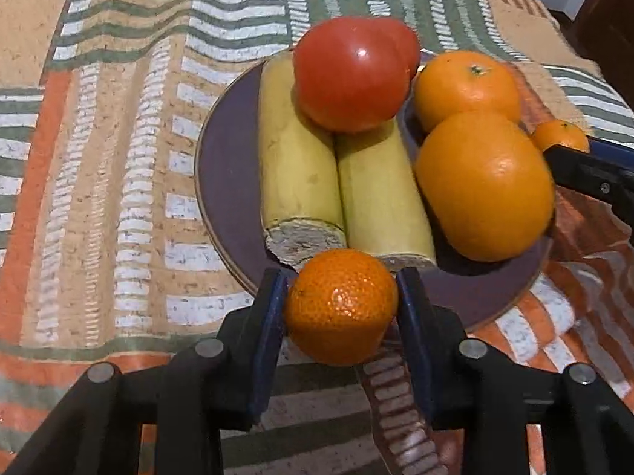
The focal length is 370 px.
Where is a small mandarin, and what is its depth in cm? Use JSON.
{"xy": [340, 305], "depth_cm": 10.0}
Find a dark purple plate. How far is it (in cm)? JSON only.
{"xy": [222, 181], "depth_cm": 16.8}
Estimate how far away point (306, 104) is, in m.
0.150
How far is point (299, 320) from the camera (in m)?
0.103
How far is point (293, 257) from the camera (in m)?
0.151
